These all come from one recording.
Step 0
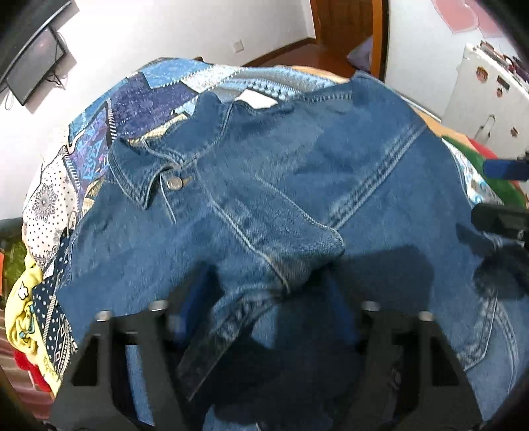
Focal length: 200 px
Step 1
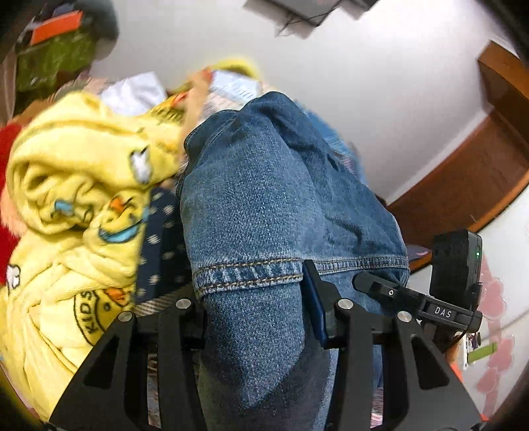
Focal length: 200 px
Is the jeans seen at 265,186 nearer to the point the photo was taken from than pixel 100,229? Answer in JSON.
{"result": true}
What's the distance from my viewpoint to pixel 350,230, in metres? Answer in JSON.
{"result_m": 0.18}
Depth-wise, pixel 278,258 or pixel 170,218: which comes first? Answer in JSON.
{"result": "pixel 278,258"}
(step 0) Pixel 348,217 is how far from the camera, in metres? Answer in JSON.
{"result_m": 0.13}
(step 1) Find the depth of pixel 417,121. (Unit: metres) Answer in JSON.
{"result_m": 1.29}
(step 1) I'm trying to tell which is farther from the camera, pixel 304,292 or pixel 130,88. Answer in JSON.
{"result": "pixel 130,88"}
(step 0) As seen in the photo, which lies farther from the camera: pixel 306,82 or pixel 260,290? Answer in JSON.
{"result": "pixel 306,82"}
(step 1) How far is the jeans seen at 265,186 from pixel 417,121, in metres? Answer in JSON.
{"result_m": 1.98}
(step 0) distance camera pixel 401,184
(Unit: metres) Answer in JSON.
{"result_m": 0.12}
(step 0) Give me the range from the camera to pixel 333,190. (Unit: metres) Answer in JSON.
{"result_m": 0.14}
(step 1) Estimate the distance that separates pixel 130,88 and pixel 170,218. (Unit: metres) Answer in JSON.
{"result_m": 0.57}
